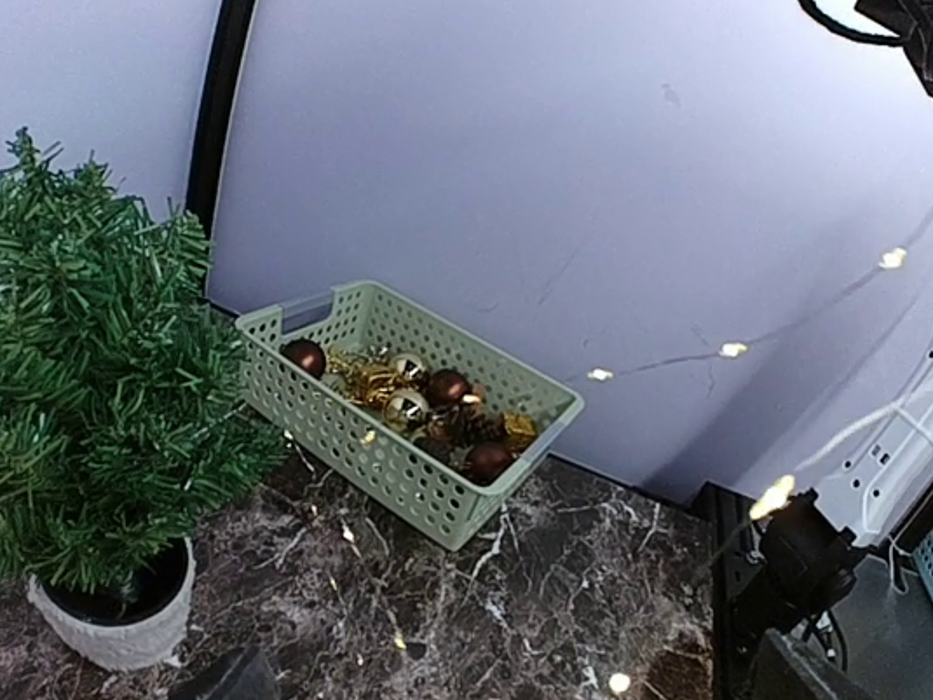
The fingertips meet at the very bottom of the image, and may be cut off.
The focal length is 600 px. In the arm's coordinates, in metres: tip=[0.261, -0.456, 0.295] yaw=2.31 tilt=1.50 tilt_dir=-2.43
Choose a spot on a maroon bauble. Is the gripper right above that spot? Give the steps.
Maroon bauble: pixel (483, 459)
Going straight down, the gripper lands: below the image
Offset right in the image ≈ 0.051 m
Offset up in the image ≈ 0.376 m
Image right, in the arm's axes = (cos(yaw), sin(yaw)) = (cos(2.31), sin(2.31)) = (-0.674, 0.739)
Image up, in the arm's axes = (-sin(yaw), cos(yaw)) = (-0.739, -0.674)
Move = offset right × image right + offset up × image up = 0.051 × (-0.674, 0.739) + 0.376 × (-0.739, -0.674) = (-0.312, -0.216) m
Target = tip + move = (0.261, -0.456) + (-0.312, -0.216) = (-0.051, -0.672) m
Distance to move = √((-0.312)² + (-0.216)²) = 0.379 m
Lined up (within 0.02 m)? 0.379 ≥ 0.02, so no
